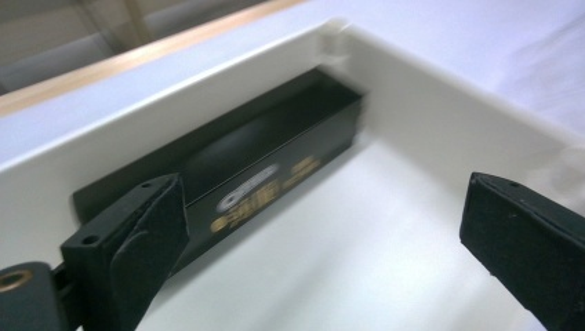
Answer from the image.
- For my depth test, please say which of the point at (359, 237) and the point at (436, 62) is the farther object.
- The point at (436, 62).
- How much farther than the point at (102, 204) is the point at (60, 86) from the camera, in cm?
- 16.3 cm.
- distance camera the point at (133, 286)
Give it in cm.
- 6.6 cm.
- So how far away from us is the point at (251, 32) in this picture, in cm?
- 37.3 cm.
- How far from the camera would you say the point at (378, 240) is, in cm?
- 20.1 cm.
